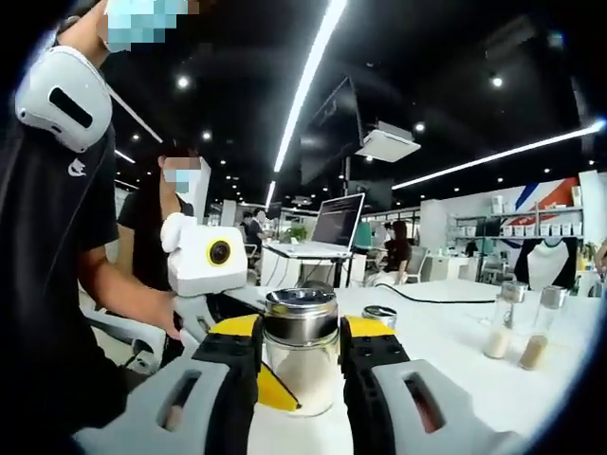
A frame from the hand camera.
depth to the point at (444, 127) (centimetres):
243.7
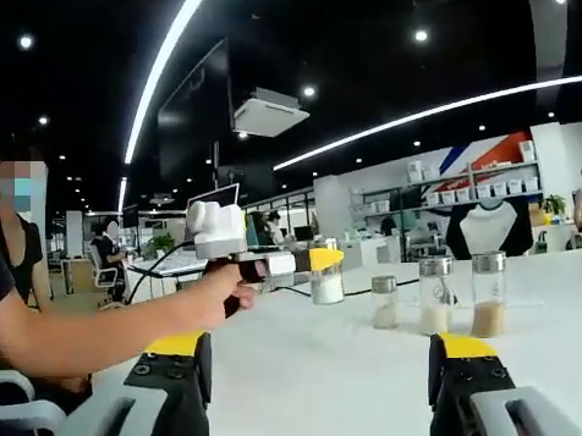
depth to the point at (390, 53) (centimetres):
244.6
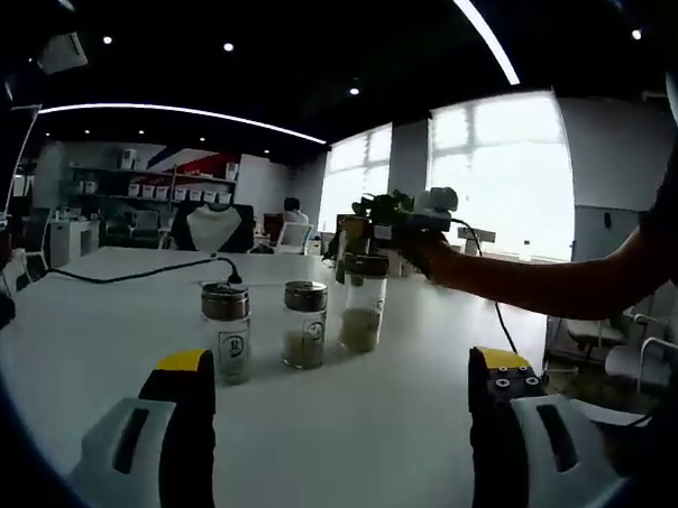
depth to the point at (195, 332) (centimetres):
25.4
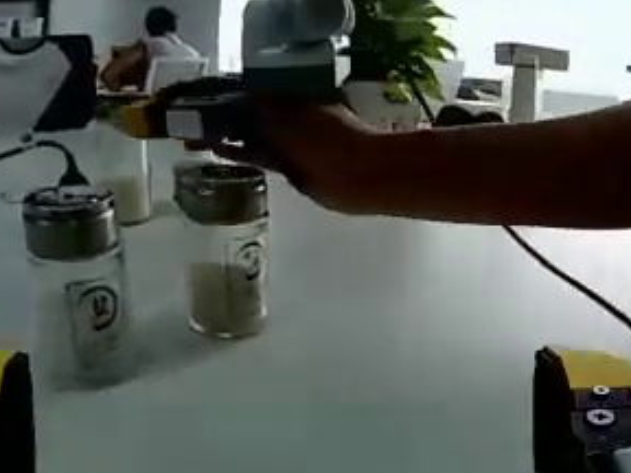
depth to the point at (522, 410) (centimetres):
18.8
